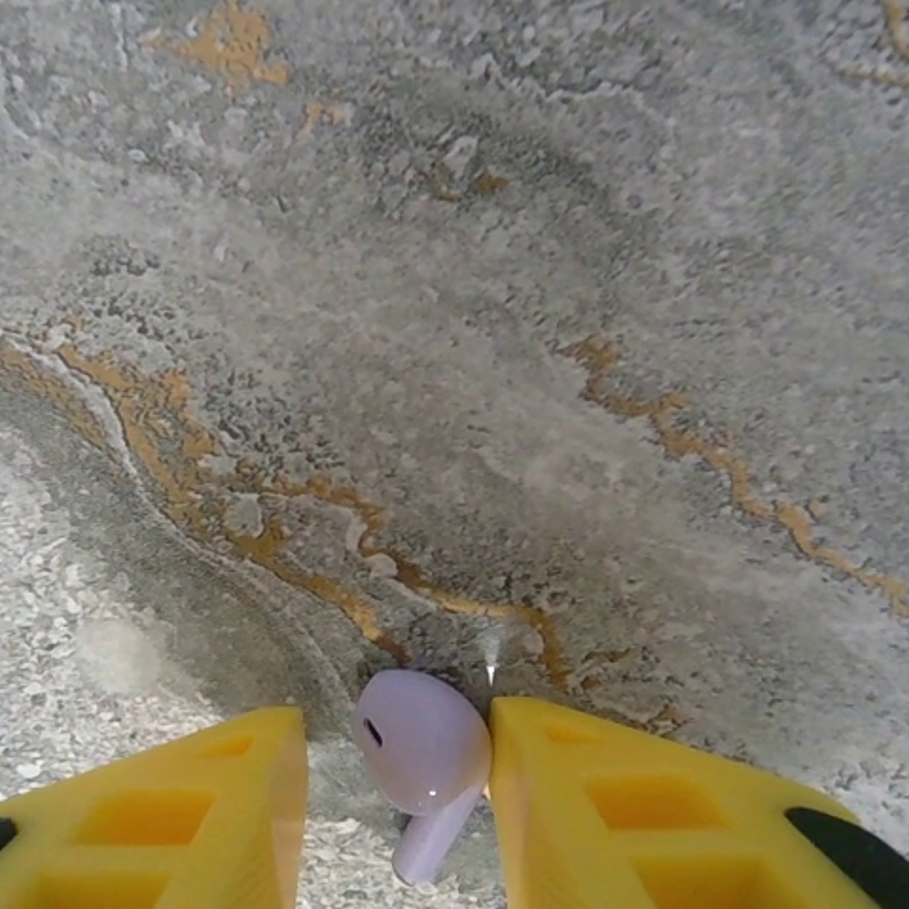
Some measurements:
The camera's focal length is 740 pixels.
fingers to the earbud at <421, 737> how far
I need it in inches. Looks like 0.3 inches.
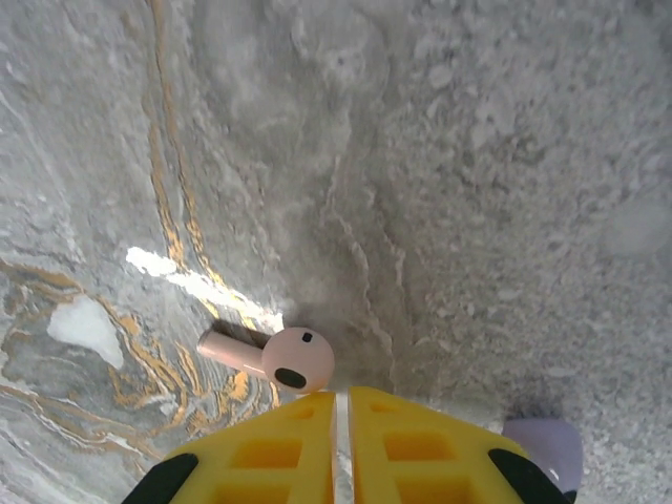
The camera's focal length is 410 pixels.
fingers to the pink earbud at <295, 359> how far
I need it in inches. Looks like 0.6 inches.
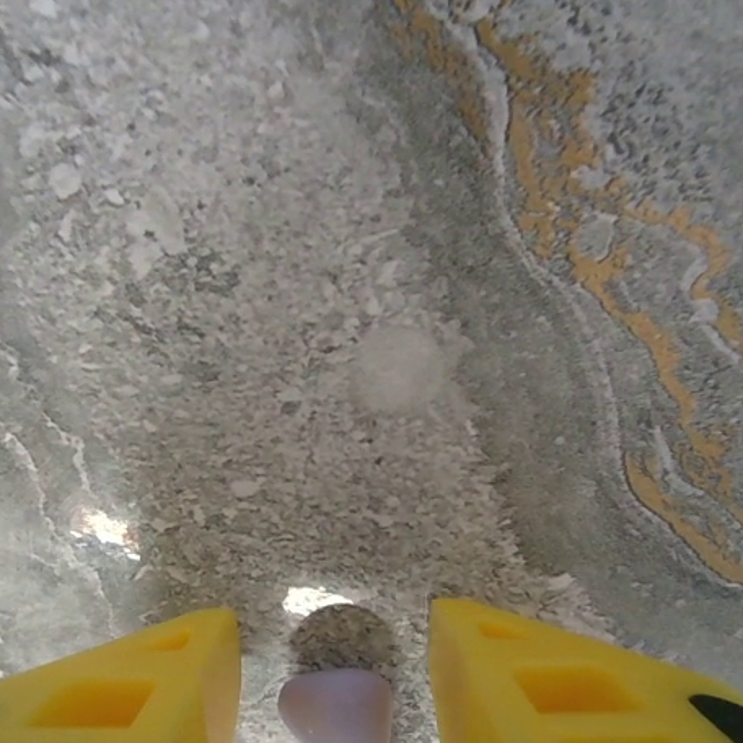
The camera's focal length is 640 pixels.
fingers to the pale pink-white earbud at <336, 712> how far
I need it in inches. Looks like 0.4 inches.
